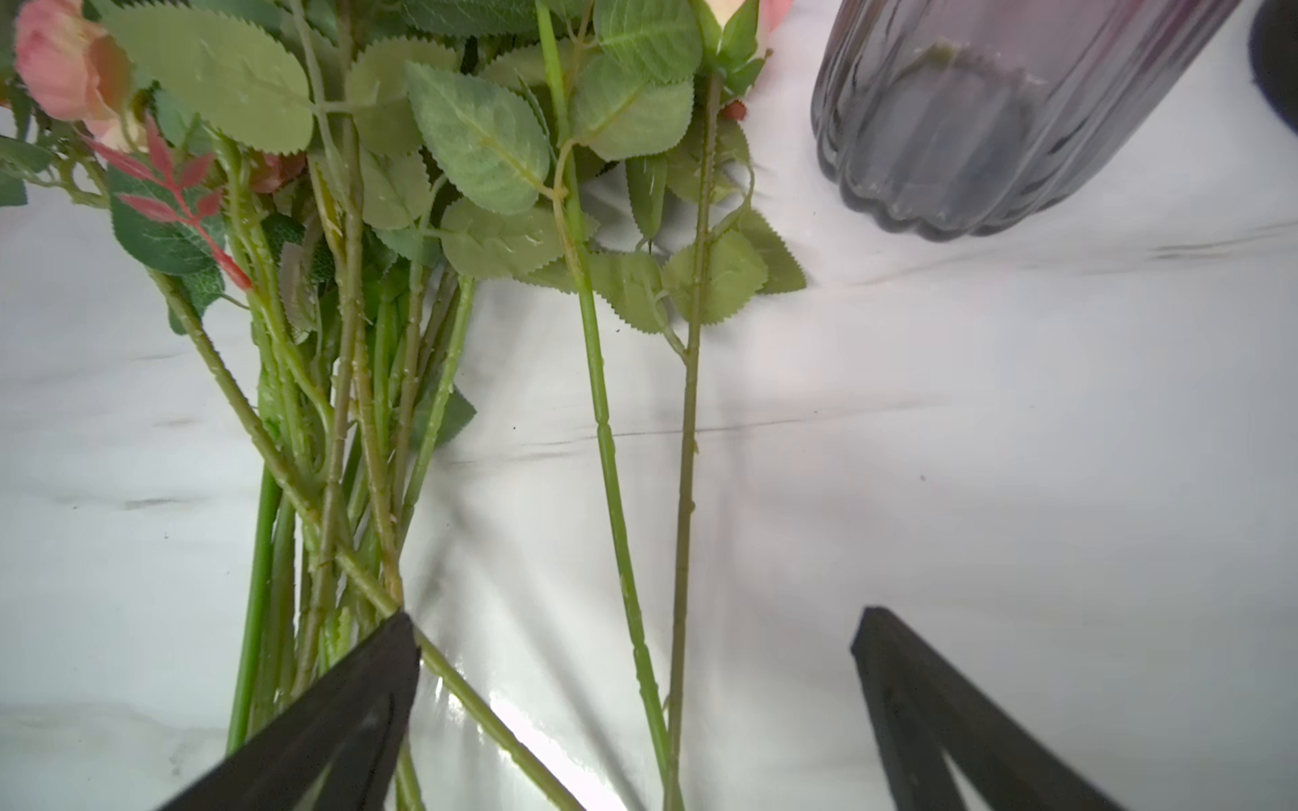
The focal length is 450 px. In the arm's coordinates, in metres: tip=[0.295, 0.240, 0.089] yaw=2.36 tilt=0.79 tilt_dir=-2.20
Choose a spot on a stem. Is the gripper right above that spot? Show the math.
Stem: pixel (714, 80)
Where the gripper would land: (668, 605)
Gap right in the image ≈ 0.025 m
Gap up in the image ≈ 0.187 m
Image right, in the arm's axes = (cos(yaw), sin(yaw)) = (cos(2.36), sin(2.36)) = (-0.710, 0.704)
Image up, in the arm's axes = (-sin(yaw), cos(yaw)) = (-0.704, -0.710)
Move = gap right · image right + gap up · image up = 0.025 · (-0.710, 0.704) + 0.187 · (-0.704, -0.710) = (-0.149, -0.115) m
New position = tip + move = (0.295, 0.240) + (-0.149, -0.115) = (0.146, 0.125) m
Distance to move = √((-0.149)² + (-0.115)²) = 0.188 m
Lined up (within 0.02 m)? 0.188 ≥ 0.02, so no
